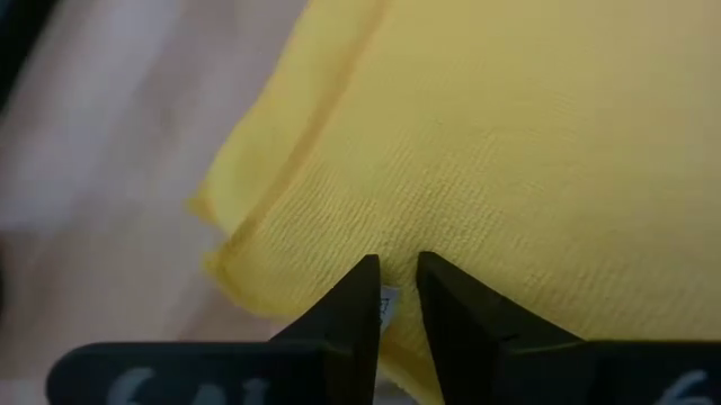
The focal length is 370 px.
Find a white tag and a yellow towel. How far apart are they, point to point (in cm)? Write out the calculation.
White tag: pixel (389, 291), depth ≈ 11.3 cm
Yellow towel: pixel (487, 131), depth ≈ 11.3 cm
Difference in the image plane ≈ 5.9 cm
Depth difference = 11.3 - 11.3 = 0.0 cm
Distance = sqrt(difference in the image plane^2 + depth difference^2) = sqrt(5.9^2 + 0.0^2) = 5.9 cm
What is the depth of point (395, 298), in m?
0.113
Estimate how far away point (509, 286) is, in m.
0.104
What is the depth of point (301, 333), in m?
0.061
